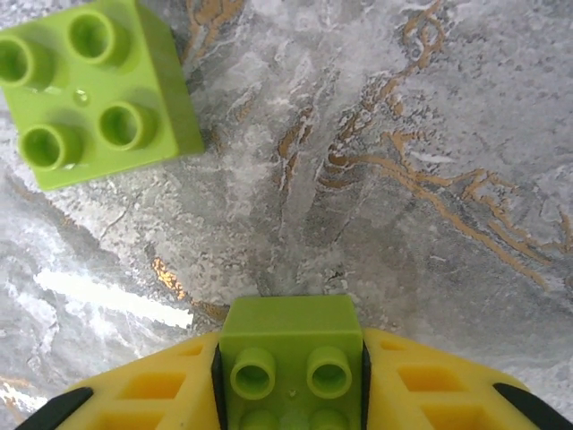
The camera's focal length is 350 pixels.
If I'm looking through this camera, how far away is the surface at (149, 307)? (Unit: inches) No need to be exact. 4
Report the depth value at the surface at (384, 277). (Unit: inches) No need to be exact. 4
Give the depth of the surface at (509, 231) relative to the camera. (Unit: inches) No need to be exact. 4
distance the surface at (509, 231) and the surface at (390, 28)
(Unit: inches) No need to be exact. 2
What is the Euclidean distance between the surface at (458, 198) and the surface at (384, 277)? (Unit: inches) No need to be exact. 1
